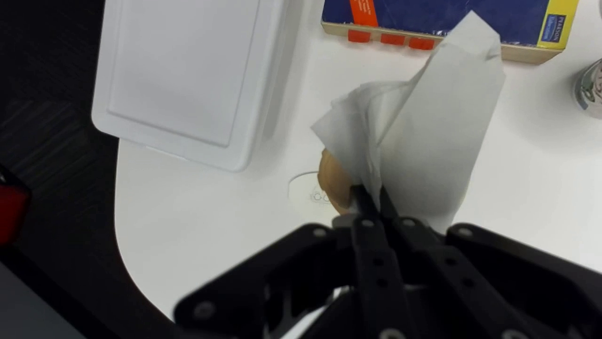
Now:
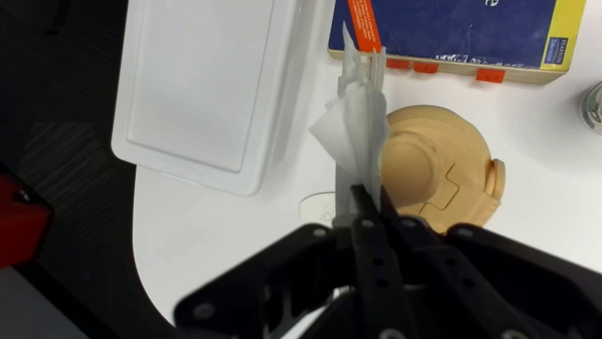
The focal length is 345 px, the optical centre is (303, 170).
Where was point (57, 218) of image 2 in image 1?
[35, 200]
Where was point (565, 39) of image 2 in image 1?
[563, 17]
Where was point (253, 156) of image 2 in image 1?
[242, 130]
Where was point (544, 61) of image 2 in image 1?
[541, 39]
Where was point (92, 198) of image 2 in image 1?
[72, 181]
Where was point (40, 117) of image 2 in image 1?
[16, 95]
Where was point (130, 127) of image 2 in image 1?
[111, 98]
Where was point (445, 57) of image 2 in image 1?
[441, 33]
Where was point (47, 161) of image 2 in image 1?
[24, 141]
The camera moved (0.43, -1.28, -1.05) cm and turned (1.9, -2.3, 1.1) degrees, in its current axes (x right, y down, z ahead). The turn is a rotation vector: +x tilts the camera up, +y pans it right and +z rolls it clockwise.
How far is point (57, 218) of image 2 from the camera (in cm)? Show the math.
Same point in image 1: (35, 200)
Lens distortion: small
Without the rotation = (35, 200) rotated by (-1.9, 2.3, -1.1) degrees = (56, 215)
Disparity in y = 215 − 218 = -3 px, too small to triangulate
Estimated depth ≈ 173.4 cm
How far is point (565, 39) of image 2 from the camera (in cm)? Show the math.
Same point in image 1: (563, 17)
Lens distortion: small
Without the rotation = (563, 17) rotated by (-1.9, 2.3, -1.1) degrees = (578, 21)
Disparity in y = 21 − 39 = -18 px
Pixels from centre = 21 − 170 = -149 px
Depth = (focal length × move down − pixels from centre × move ahead) ÷ disparity = (345 × (-1.28) − (-149) × (-1.05)) ÷ (-18) = (-441.6 − 156.45) ÷ (-18) = -598.05 ÷ (-18) = 33.2 cm
